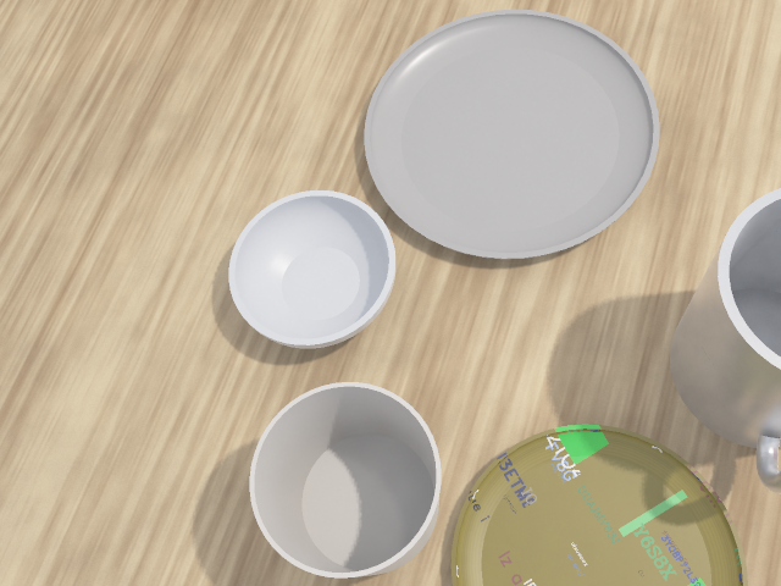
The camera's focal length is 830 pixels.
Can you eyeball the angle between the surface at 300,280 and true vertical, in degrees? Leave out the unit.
90
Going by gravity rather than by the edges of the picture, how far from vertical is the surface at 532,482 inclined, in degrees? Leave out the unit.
90
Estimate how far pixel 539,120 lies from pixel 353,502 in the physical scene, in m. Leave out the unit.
0.26
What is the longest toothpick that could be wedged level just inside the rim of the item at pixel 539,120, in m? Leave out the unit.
0.18
